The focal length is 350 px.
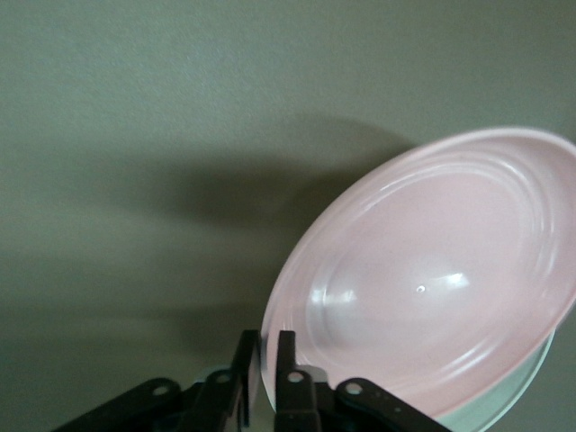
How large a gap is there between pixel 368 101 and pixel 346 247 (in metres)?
0.082

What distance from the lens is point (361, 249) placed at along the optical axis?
17.4cm

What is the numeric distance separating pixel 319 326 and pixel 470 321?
9.6 centimetres

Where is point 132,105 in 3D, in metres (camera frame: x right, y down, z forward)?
(-0.077, -0.055, 0.168)

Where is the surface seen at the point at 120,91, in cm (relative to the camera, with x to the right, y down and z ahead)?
(-8.2, -6.2, 16.6)

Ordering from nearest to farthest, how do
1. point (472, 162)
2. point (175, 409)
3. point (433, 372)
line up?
point (175, 409)
point (472, 162)
point (433, 372)

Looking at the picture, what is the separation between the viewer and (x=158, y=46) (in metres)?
0.164

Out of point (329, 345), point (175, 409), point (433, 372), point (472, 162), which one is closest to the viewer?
point (175, 409)

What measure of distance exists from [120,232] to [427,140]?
0.576ft

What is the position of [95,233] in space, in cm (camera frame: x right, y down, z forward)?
(-10.1, 0.7, 17.9)

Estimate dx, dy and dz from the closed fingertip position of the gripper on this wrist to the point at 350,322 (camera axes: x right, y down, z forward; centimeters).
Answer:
(4.3, -0.7, 2.5)

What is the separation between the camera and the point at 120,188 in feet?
0.578

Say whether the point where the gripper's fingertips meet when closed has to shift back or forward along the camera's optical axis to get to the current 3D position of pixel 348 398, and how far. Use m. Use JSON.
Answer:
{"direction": "back", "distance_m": 0.059}

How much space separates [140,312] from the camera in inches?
7.65

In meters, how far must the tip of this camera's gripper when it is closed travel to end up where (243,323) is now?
0.045

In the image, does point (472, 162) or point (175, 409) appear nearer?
point (175, 409)

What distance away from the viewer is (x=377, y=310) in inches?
7.51

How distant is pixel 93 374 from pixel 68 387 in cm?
1.5

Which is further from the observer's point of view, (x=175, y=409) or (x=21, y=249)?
(x=21, y=249)

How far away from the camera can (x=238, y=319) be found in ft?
0.672

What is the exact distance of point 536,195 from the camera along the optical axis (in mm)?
177

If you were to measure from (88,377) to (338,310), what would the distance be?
146 millimetres

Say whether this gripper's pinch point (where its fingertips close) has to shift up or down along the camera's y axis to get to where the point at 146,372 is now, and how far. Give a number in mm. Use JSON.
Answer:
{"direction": "down", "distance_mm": 26}

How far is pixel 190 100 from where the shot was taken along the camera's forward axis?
17.3 cm

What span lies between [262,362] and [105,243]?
0.102 metres

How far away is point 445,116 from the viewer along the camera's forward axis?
19.7 cm
